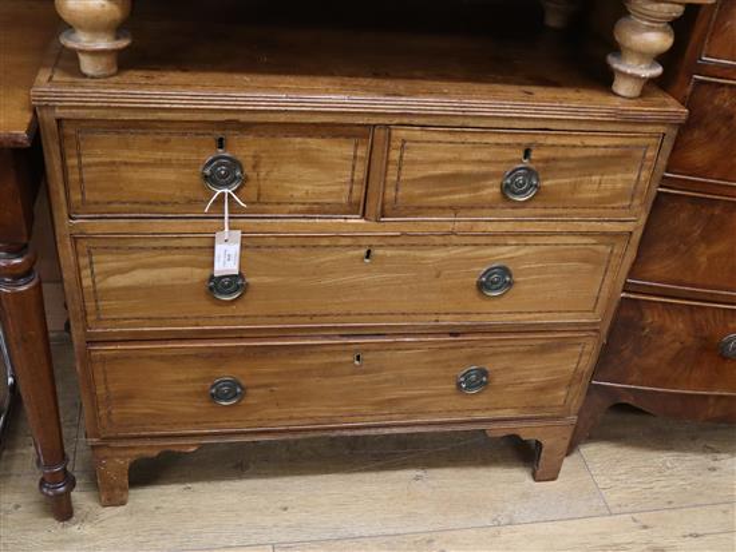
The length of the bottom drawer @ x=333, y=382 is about 0.78 meters.
